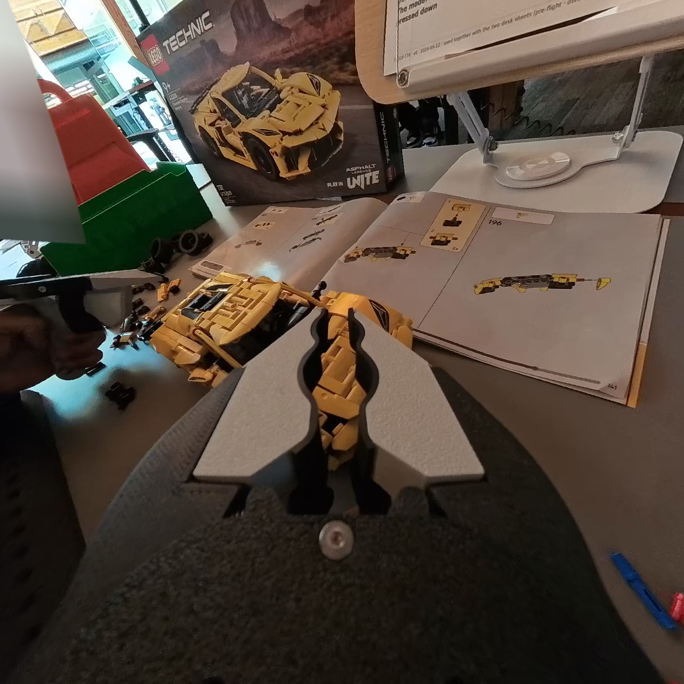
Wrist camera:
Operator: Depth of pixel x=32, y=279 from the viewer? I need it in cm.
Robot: About 29.2 centimetres
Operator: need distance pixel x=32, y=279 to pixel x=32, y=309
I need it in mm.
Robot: About 32 millimetres
